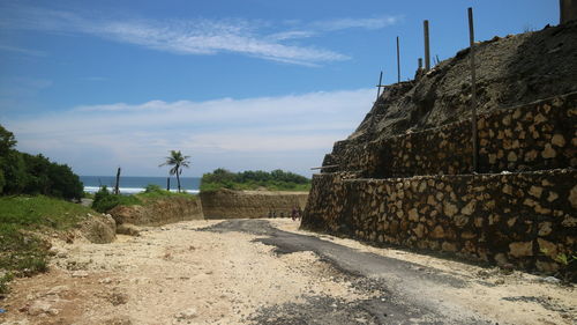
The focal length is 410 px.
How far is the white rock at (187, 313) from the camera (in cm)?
528.5
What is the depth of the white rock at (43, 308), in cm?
506.1
